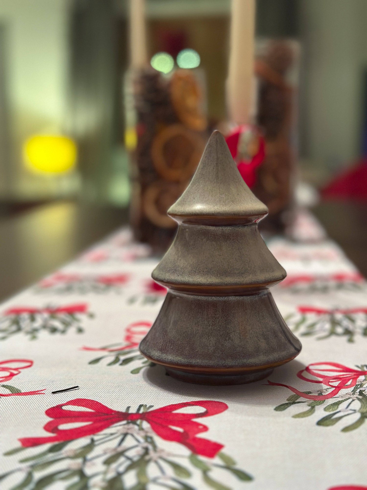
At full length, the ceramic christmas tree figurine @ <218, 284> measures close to 14.2 centimeters.
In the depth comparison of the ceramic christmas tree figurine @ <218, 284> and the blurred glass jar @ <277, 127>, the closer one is the ceramic christmas tree figurine.
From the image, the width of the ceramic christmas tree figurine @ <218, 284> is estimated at 7.3 centimeters.
